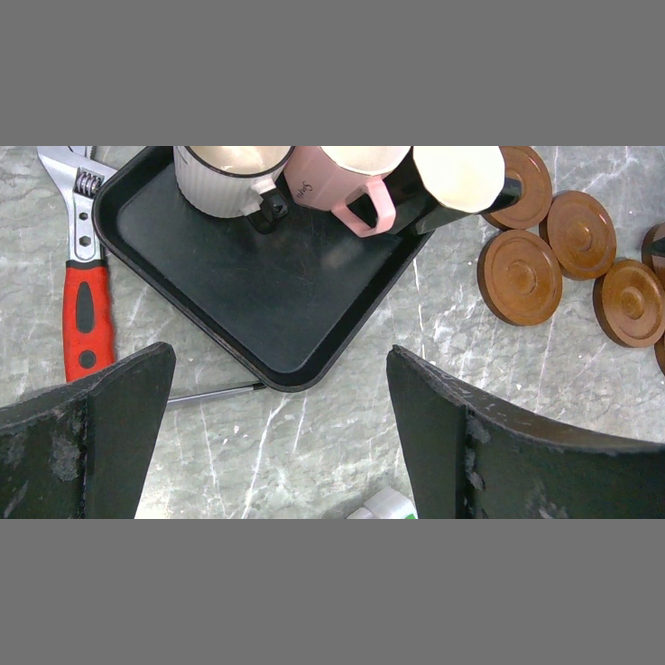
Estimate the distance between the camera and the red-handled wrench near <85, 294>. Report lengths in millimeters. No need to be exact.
304

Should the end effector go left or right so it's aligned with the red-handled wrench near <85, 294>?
left

